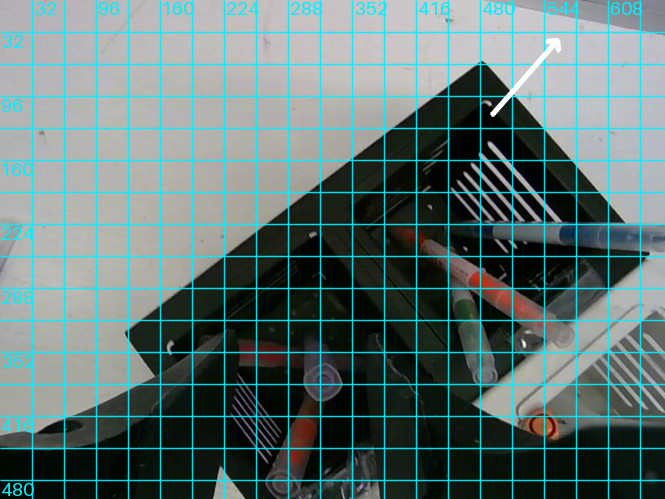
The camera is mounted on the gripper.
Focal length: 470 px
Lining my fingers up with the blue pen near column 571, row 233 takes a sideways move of 0.109 m right.
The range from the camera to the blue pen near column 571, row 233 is 0.191 m.
